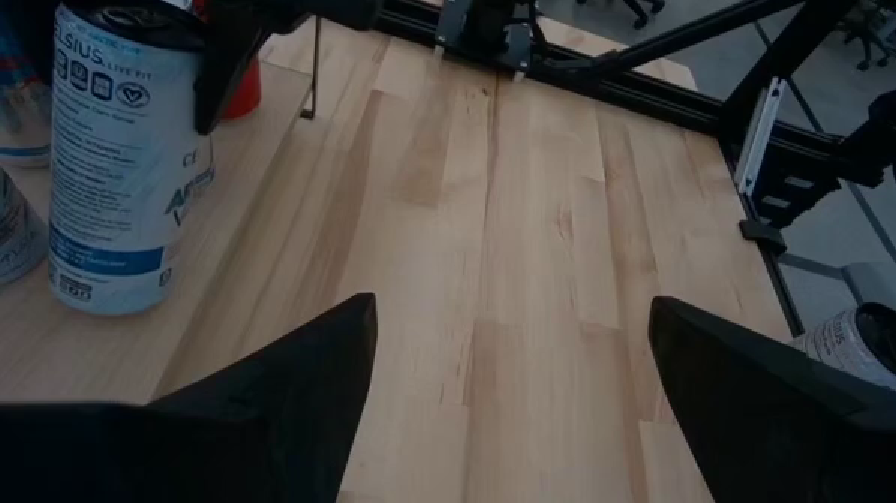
hand move to the can near (128, 39) (mm; count left and down and forward as positive): [146, -64, 102]
